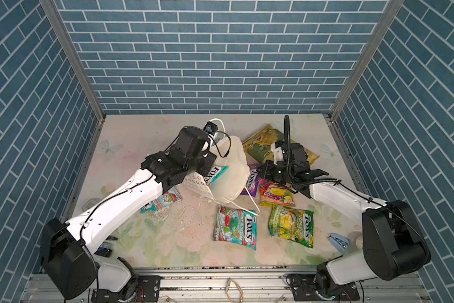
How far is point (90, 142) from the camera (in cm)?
118.2
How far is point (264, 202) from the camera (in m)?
0.92
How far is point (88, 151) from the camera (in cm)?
115.7
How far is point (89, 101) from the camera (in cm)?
117.1
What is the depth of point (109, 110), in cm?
125.5
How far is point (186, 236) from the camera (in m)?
0.86
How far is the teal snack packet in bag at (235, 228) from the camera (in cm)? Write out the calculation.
Opposite edges: (213, 225), (257, 230)
Real size ≈ 15.4 cm
Apparent size = √((257 − 213)² + (230 − 225)²) = 44 px
Focal length ≈ 240 px
Distance = focal length × real size ÷ apparent size = 240 × 15.4 ÷ 44 = 84.0 cm
